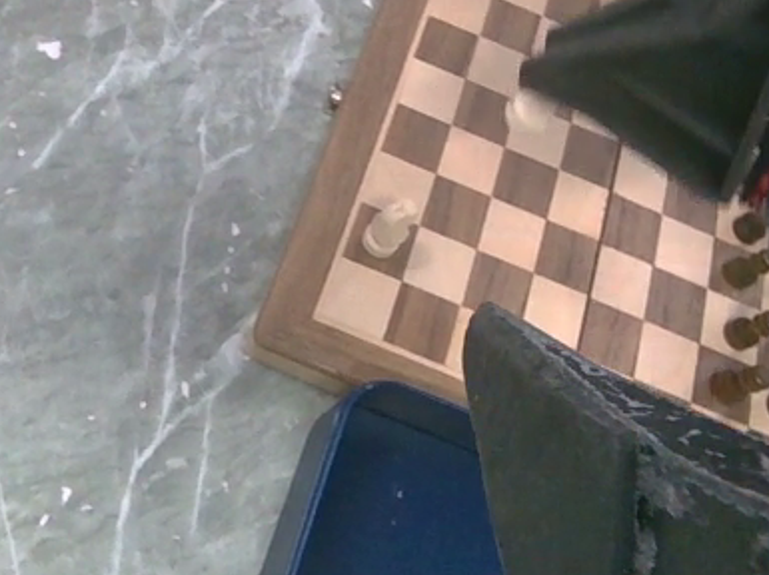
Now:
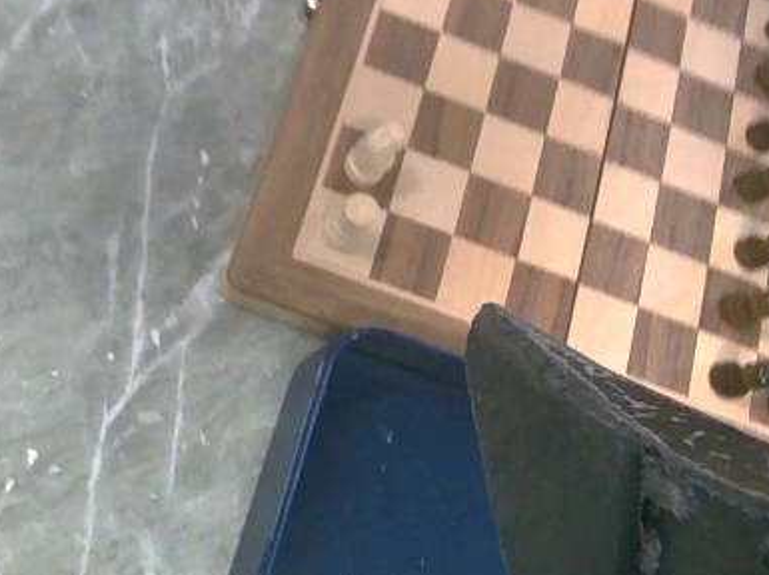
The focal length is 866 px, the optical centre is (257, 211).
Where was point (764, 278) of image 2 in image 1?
[752, 357]
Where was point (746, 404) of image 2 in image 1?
hidden
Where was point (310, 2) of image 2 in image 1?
[334, 96]
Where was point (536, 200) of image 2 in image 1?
[537, 277]
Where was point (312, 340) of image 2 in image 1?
[330, 398]
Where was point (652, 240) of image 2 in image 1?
[646, 318]
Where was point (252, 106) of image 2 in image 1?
[280, 186]
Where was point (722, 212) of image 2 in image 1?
[711, 296]
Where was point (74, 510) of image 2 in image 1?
[103, 546]
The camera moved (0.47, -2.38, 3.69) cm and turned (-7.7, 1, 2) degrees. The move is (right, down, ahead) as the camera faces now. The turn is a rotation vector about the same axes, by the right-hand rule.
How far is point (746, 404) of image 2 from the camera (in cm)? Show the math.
In image 1: hidden, so can't triangulate
Depth by eye ~ 36.9 cm
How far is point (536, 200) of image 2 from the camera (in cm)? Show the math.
In image 1: (537, 277)
Lens distortion: small
With the camera's turn undone = (537, 277) rotated by (7.7, -1, -2) degrees = (520, 151)
Disparity in y = 151 - 200 = -49 px
Pixels from centre = 151 - 211 = -60 px
Depth = (focal length * move down - pixels from centre * move ahead) / disparity = (866 * (-2.38) - (-60) * 3.69) / (-49) = (-2061.08 - (-221.4)) / (-49) = -1839.68 / (-49) = 37.5 cm
